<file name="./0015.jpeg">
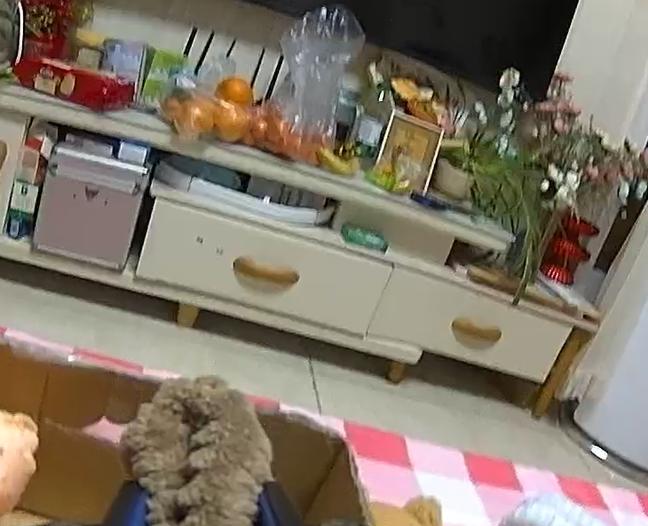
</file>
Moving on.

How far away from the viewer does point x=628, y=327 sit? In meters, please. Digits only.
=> 1.53
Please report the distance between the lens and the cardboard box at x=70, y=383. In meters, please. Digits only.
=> 0.27
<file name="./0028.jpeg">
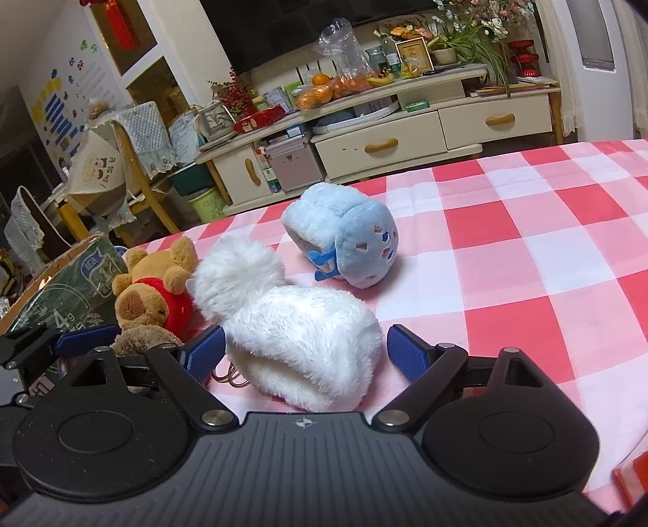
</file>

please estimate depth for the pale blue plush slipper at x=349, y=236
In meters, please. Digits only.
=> 0.17
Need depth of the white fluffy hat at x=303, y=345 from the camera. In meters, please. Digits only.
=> 0.11
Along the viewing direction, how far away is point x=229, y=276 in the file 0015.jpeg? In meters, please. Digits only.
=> 1.36
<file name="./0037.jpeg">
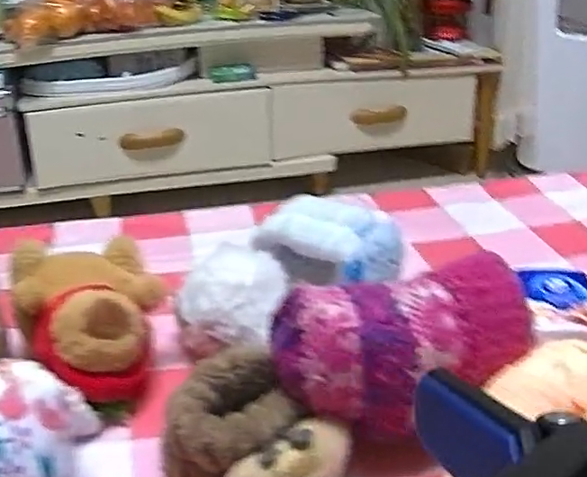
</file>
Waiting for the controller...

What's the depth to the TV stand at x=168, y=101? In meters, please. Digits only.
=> 1.36
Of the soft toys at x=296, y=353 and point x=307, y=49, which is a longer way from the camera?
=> point x=307, y=49
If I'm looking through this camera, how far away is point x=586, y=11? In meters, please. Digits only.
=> 1.45
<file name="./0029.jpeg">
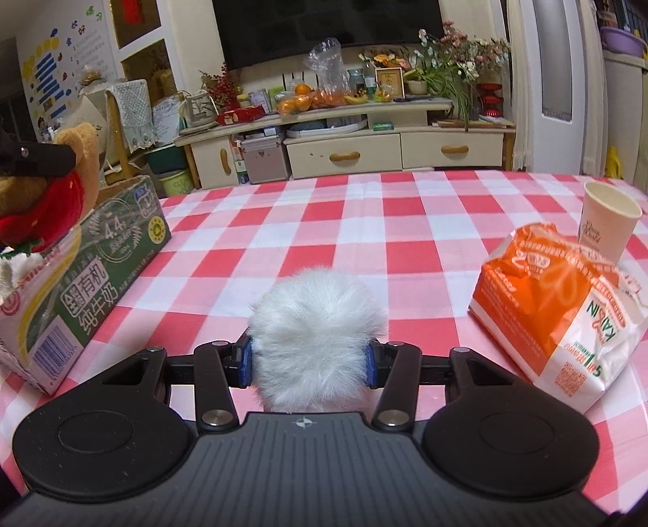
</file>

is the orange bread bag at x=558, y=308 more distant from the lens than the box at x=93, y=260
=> no
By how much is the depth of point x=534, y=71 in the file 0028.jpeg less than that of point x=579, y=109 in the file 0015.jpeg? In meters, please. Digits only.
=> 0.77
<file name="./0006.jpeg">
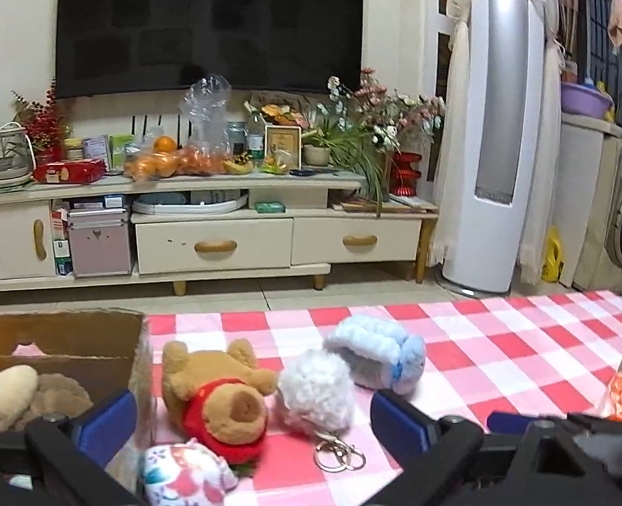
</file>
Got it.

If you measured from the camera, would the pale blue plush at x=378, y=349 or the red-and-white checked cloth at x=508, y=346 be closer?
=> pale blue plush
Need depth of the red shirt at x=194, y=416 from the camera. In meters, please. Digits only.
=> 0.25
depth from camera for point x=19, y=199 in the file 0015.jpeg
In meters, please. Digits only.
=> 1.25
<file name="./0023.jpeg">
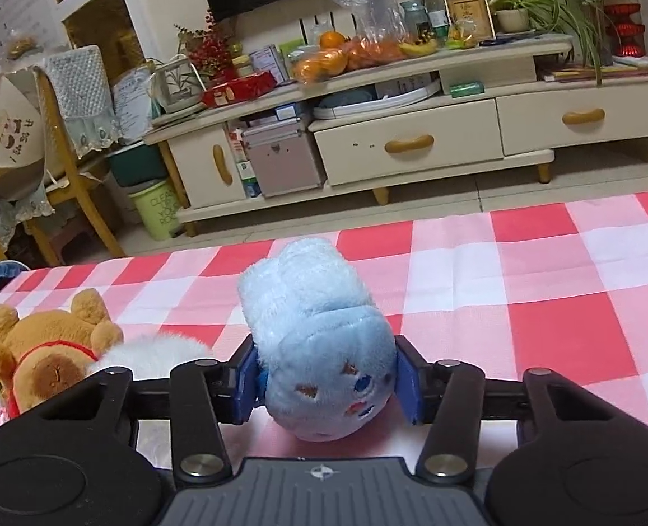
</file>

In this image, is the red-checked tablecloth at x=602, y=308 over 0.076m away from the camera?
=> yes
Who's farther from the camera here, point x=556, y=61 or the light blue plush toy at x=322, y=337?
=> point x=556, y=61
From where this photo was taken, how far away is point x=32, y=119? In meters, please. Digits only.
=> 1.15
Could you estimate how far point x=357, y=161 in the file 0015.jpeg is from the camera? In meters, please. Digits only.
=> 1.44
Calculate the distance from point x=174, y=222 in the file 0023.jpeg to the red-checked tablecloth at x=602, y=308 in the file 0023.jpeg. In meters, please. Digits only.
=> 1.58
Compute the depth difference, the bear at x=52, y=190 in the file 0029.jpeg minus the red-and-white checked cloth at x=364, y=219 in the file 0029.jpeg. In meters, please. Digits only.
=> -0.24
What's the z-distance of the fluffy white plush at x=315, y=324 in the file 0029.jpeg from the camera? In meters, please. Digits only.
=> 0.12
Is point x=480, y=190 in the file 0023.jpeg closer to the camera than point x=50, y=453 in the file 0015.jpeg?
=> no
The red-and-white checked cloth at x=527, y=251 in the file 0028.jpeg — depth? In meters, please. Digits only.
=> 0.18
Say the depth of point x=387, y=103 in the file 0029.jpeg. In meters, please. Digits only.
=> 1.18
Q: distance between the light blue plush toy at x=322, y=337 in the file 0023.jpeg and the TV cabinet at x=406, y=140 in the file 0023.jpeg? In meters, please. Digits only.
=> 1.08
